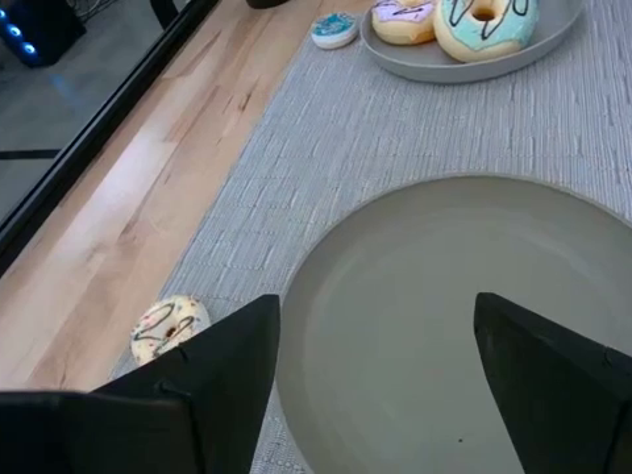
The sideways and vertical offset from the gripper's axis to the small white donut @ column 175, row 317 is 0.111 metres to the left and 0.076 metres down.
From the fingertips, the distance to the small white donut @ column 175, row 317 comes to 0.186 metres.
